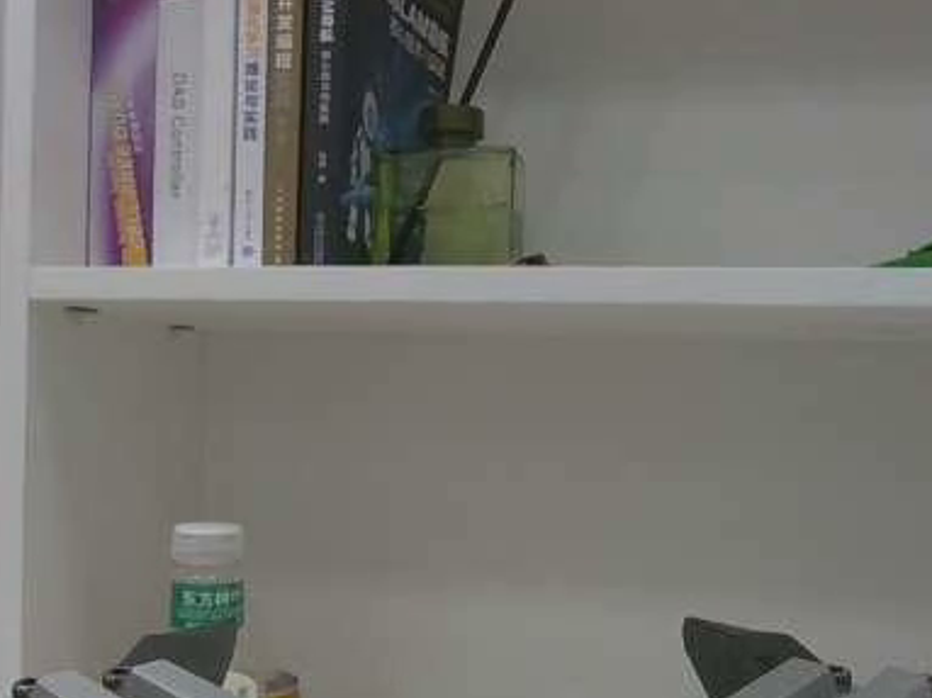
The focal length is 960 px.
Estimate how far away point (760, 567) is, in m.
0.675
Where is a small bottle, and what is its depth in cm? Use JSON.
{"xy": [205, 548], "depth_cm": 52.6}
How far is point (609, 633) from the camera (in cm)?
69.4
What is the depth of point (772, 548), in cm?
67.3
